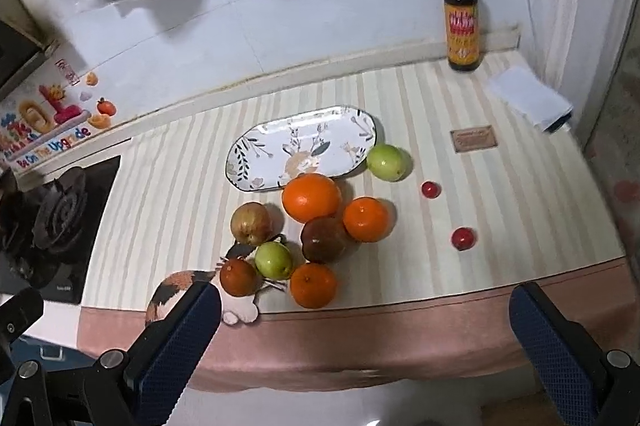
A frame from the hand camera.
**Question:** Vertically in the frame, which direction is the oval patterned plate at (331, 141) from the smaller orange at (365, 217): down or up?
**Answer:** Up.

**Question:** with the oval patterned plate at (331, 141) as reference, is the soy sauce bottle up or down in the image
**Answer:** Up.

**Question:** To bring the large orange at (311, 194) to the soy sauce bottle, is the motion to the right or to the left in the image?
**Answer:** Right.

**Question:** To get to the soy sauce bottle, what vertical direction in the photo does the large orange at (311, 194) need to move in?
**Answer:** Up.

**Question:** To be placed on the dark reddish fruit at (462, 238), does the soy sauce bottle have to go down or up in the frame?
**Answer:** Down.

